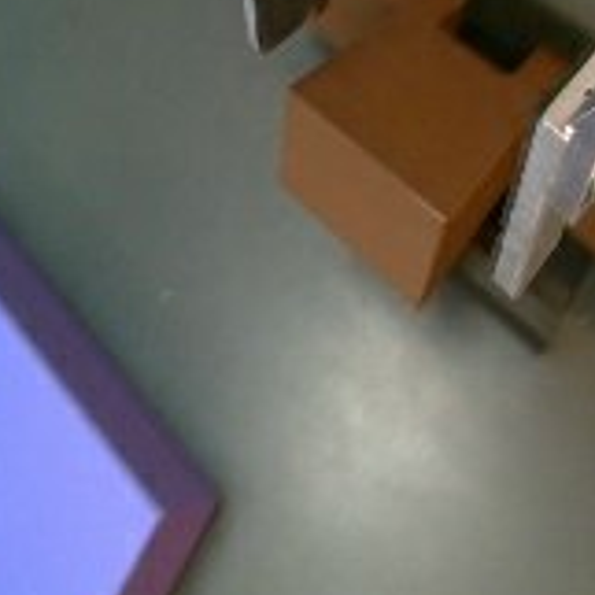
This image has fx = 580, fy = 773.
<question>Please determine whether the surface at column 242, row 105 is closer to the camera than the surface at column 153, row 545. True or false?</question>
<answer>false</answer>
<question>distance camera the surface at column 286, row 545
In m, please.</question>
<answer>about 0.259 m</answer>
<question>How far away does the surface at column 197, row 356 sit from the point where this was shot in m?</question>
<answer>about 0.284 m</answer>
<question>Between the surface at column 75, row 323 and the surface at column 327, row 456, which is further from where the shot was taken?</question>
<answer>the surface at column 75, row 323</answer>
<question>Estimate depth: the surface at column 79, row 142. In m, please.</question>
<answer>about 0.322 m</answer>
